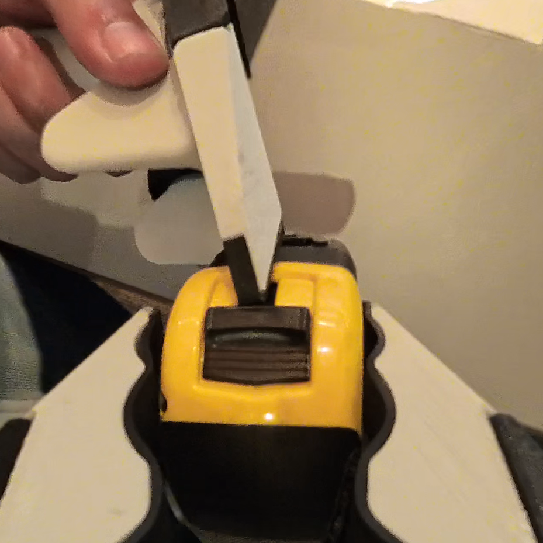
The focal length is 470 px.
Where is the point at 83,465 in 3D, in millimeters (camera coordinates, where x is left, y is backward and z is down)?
(32, -75, 33)

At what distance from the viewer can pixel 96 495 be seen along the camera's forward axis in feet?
0.23

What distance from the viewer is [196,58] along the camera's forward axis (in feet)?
0.41

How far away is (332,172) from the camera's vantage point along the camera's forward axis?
1.061ft

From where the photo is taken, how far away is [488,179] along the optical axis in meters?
0.31

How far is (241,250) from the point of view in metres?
0.12

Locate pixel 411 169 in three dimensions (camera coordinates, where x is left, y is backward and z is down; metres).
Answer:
(-0.089, -0.317, -0.059)

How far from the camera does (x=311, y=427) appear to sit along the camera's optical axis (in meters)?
0.10

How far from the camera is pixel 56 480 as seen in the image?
71 millimetres

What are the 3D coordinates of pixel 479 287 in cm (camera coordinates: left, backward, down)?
(-12.6, -29.0, 1.3)

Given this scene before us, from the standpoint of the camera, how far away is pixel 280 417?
0.323 ft

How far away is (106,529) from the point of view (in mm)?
63
